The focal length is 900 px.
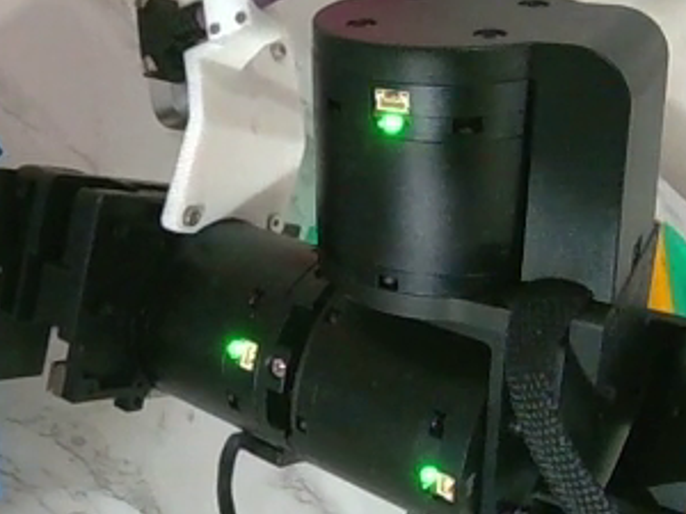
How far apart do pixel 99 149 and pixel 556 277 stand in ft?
0.843

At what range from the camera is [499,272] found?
188 millimetres

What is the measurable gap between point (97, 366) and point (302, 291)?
2.51 inches

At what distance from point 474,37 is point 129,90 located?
0.274 m

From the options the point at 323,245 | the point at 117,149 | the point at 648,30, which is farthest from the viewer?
the point at 117,149

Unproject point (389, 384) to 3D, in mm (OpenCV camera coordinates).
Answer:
(10, 29, 209)

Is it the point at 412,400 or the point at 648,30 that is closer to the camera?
the point at 648,30

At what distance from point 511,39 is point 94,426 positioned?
239 mm

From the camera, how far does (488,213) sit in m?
0.182

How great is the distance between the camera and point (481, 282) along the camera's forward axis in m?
0.188

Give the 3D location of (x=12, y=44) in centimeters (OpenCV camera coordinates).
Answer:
(-14.3, -9.2, 37.0)

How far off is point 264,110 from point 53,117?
15.3cm

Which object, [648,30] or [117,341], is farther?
[117,341]

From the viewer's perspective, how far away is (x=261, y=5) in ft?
0.852

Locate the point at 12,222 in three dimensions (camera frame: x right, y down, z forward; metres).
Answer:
(-0.092, -0.010, 0.241)

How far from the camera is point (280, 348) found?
8.83 inches

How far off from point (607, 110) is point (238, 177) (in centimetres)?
11.8

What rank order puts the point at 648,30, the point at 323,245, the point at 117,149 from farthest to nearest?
the point at 117,149
the point at 323,245
the point at 648,30

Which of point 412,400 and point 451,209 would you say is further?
point 412,400

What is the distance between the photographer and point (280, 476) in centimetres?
40.7

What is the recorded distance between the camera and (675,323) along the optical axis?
0.736ft

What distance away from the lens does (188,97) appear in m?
0.249

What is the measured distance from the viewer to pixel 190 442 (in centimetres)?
37.5
